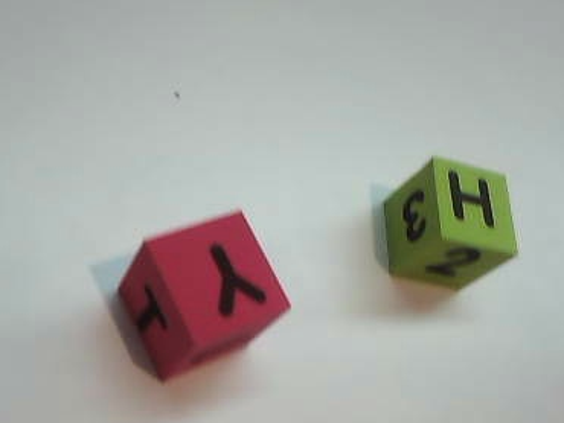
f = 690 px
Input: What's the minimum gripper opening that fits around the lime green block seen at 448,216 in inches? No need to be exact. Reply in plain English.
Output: It measures about 3 inches.
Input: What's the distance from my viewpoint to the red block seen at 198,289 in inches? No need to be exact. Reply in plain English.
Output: Close to 11 inches.
